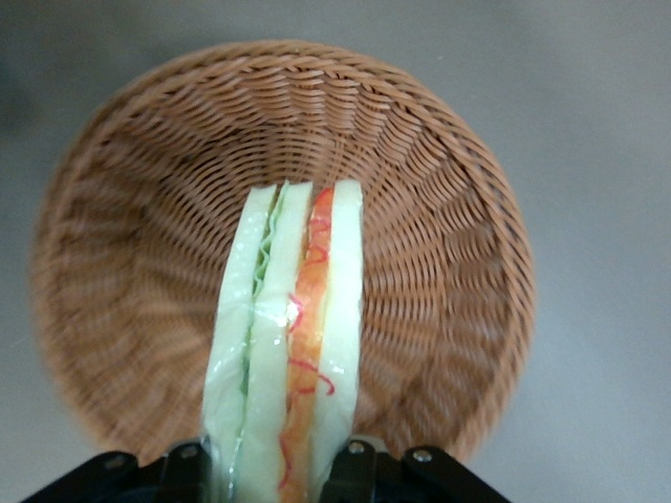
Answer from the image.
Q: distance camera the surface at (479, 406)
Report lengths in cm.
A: About 24.5 cm.
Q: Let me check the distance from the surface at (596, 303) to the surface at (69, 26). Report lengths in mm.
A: About 399 mm, straight-line.
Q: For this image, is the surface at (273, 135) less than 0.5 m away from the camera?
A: Yes.
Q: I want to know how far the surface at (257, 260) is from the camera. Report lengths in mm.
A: It's 140 mm away.
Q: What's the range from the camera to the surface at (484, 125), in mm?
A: 269 mm.
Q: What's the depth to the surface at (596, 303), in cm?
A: About 28.7 cm from the camera.
